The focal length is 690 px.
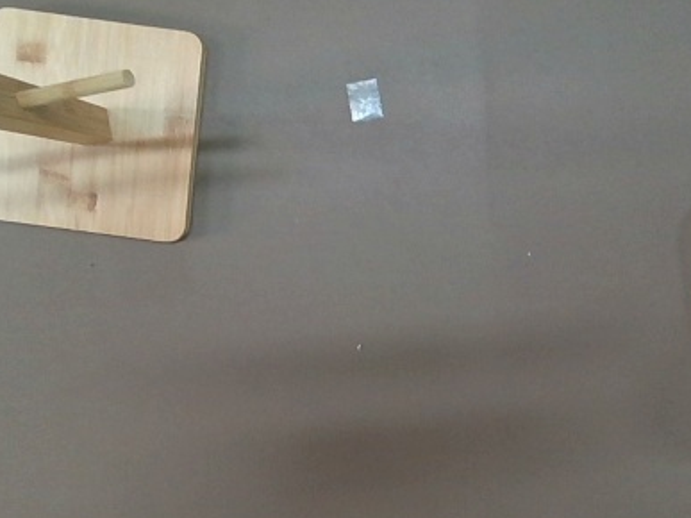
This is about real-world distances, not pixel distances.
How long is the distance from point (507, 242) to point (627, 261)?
95 millimetres

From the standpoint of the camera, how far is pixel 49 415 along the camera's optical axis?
575mm

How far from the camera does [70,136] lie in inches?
19.78

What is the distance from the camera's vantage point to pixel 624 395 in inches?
21.03

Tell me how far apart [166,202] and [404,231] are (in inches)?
7.28

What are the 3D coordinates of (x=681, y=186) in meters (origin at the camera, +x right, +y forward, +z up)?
(0.260, 0.519, 0.056)

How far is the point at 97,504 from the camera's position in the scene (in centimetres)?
57.7

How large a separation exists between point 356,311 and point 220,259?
0.114 meters

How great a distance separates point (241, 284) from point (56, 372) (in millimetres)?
169

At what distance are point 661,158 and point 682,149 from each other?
0.018 m

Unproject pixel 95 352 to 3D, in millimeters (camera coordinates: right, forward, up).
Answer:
(-200, 568, -76)

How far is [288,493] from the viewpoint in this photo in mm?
562

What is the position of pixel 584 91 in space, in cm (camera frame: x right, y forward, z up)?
(18.3, 52.1, 12.7)

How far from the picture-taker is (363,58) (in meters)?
0.534

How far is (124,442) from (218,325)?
0.126 meters

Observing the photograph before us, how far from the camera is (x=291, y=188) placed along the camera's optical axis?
545 millimetres

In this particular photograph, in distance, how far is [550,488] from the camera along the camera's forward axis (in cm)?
54.4

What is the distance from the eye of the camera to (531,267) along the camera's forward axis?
0.533 metres

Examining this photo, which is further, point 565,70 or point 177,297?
point 177,297
